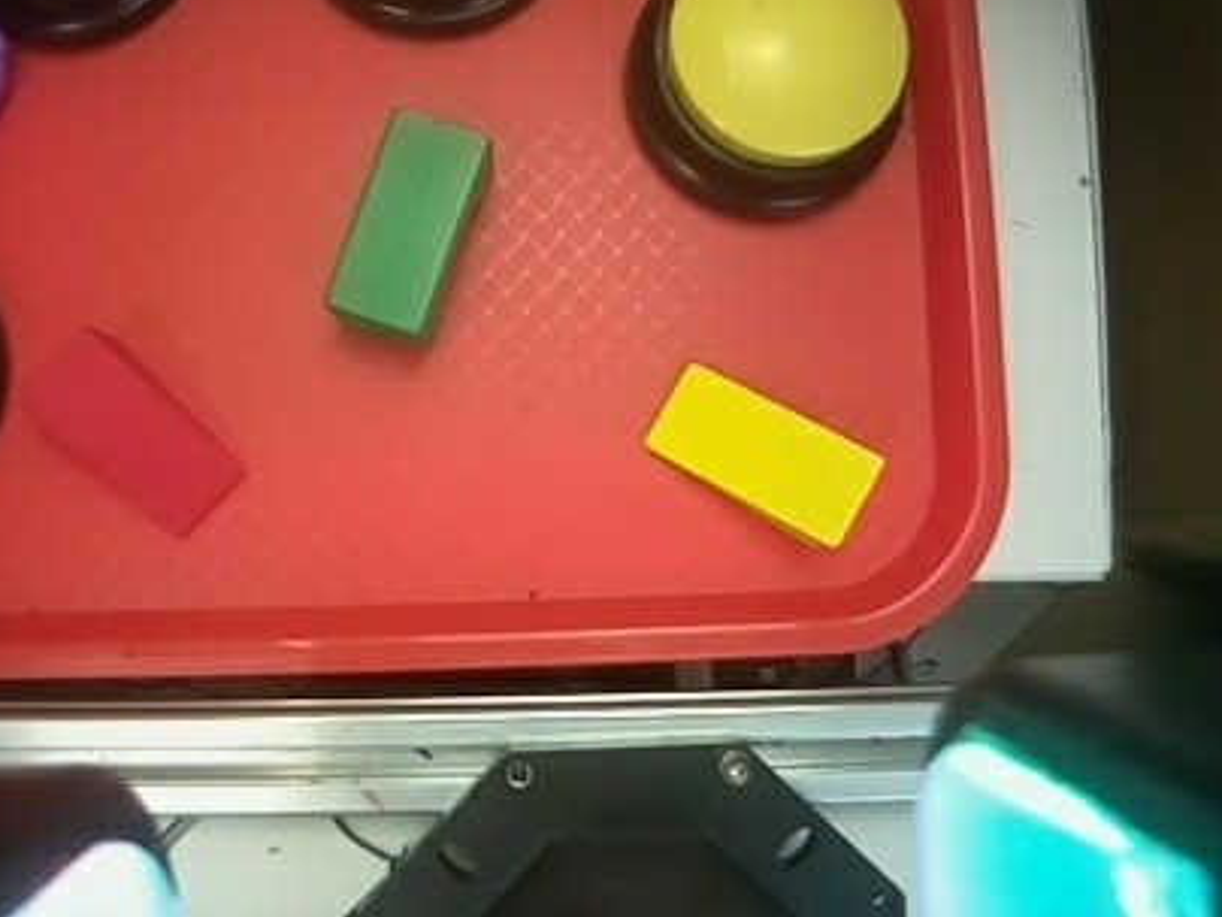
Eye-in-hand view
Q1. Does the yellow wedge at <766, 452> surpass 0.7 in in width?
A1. yes

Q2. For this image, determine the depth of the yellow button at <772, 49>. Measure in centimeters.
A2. roughly 28.2 cm

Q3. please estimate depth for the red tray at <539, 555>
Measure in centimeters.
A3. roughly 30.6 cm

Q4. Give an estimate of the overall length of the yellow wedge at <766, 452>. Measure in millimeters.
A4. roughly 65 mm

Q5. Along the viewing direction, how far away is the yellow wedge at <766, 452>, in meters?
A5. roughly 0.296 m

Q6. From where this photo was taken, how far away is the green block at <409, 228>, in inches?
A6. roughly 11.1 in

